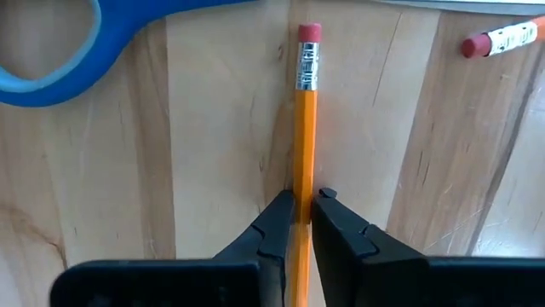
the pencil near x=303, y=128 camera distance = 0.094m.
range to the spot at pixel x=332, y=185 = 0.108m.
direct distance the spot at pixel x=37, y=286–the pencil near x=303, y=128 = 0.129m.
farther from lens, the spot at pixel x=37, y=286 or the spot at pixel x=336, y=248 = The spot at pixel x=37, y=286.
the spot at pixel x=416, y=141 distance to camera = 0.103m.
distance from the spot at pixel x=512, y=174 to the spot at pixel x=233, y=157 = 0.111m.
